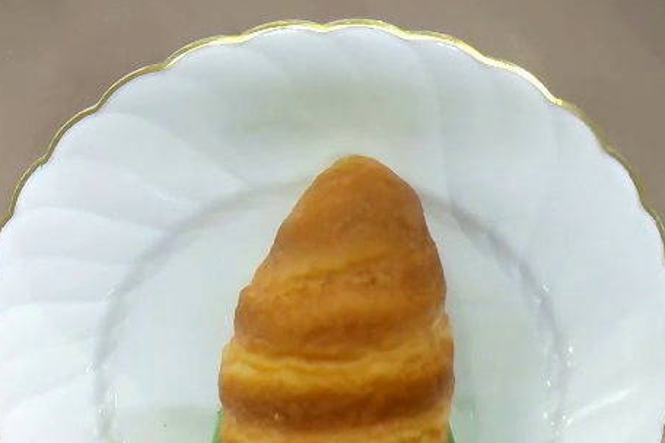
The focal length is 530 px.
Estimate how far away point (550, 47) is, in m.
0.122
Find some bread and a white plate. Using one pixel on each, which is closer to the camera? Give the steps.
Bread: at (336, 354), depth: about 10.5 cm
White plate: at (104, 223), depth: about 13.1 cm
Compare the depths: 10.5 < 13.1
Closer: bread
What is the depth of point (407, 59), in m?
0.112
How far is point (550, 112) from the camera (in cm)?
11.4
